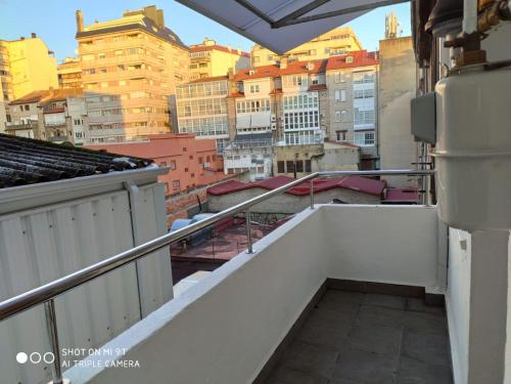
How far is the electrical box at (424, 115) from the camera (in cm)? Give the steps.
Edges: (432, 91), (432, 145)
True span: about 14.7 cm
Span in pixels = 145 - 91 = 54 px
Focal length: about 370 px
Distance from the camera = focal length * true span / span in pixels = 370 * 14.7 / 54 = 100.7 cm
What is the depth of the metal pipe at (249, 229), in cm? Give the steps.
Edges: (247, 210), (250, 253)
True span: about 23.5 cm
Span in pixels = sqrt((250 - 247)^2 + (253 - 210)^2) = 43 px
Distance from the camera = focal length * true span / span in pixels = 370 * 23.5 / 43 = 202.2 cm
